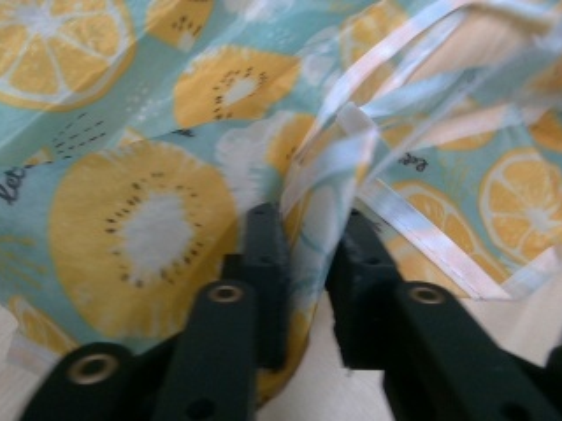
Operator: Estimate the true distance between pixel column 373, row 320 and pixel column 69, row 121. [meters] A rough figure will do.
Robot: 0.10 meters
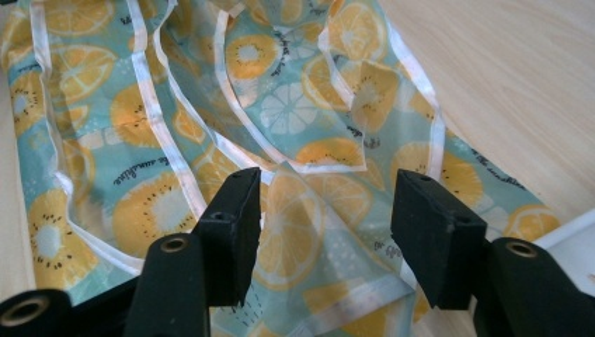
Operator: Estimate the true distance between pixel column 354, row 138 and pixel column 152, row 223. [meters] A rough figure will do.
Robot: 0.13 meters
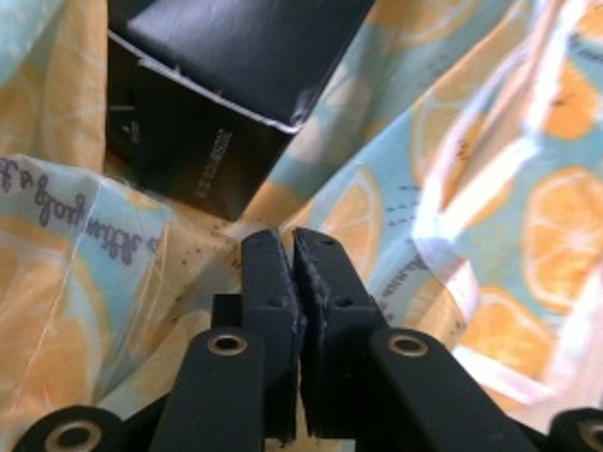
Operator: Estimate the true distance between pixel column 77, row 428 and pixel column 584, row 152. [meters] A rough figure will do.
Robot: 0.18 meters
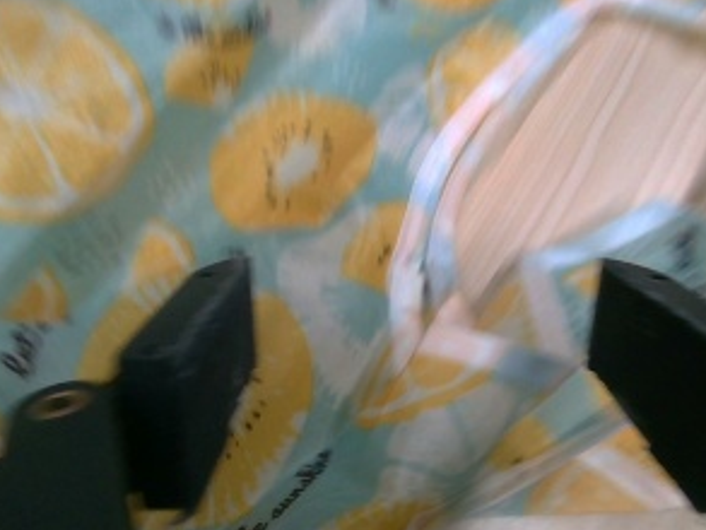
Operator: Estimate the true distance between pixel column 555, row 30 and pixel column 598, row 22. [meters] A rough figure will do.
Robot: 0.02 meters
